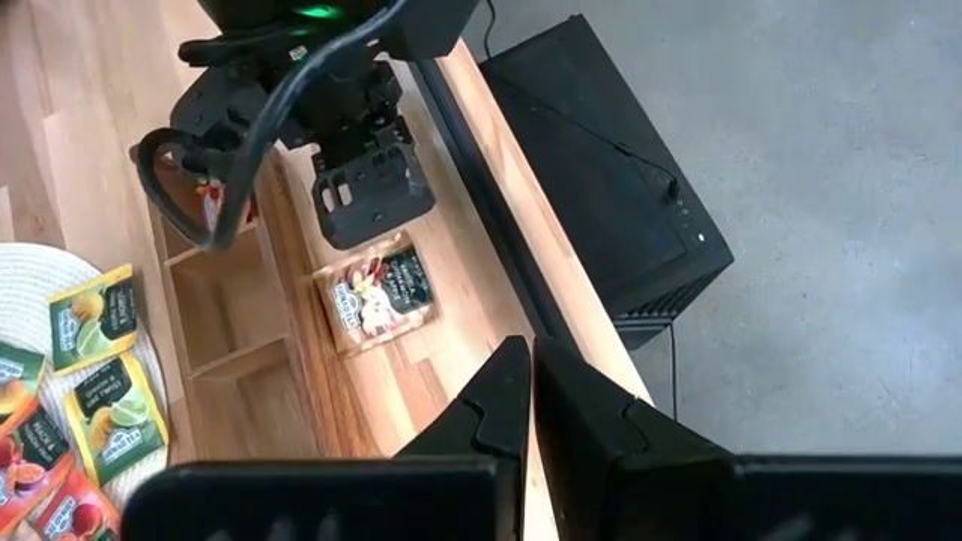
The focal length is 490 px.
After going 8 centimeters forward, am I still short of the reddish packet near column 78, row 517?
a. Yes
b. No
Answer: a
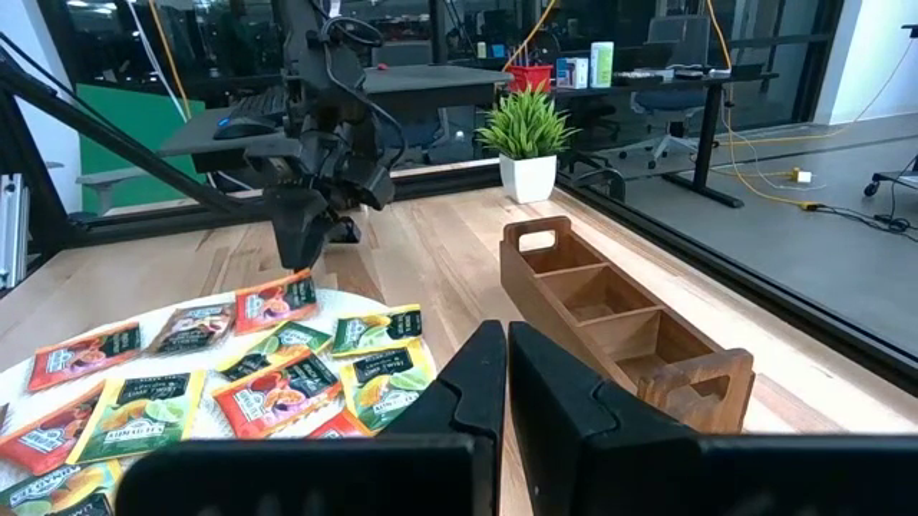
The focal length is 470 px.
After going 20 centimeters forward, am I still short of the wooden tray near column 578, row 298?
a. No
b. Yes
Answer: b
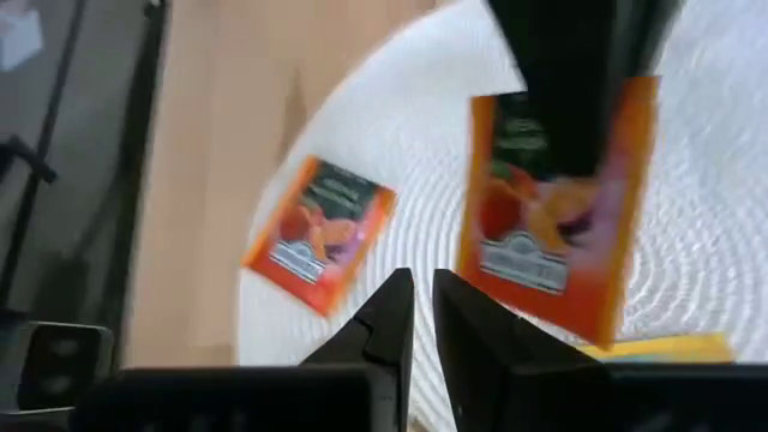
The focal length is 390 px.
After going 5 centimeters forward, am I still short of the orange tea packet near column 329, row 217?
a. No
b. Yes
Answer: b
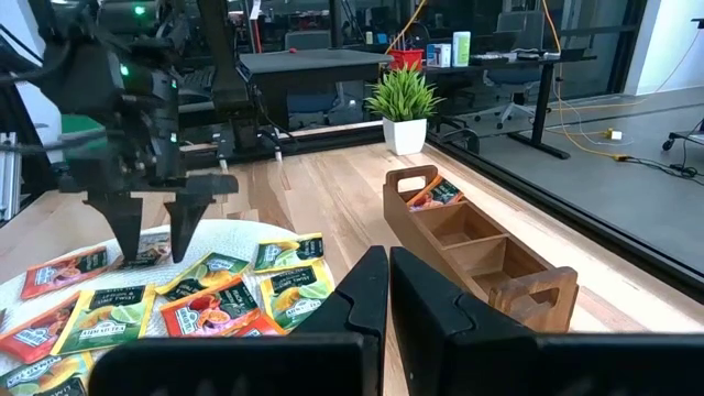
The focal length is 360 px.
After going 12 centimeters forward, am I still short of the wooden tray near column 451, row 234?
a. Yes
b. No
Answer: a
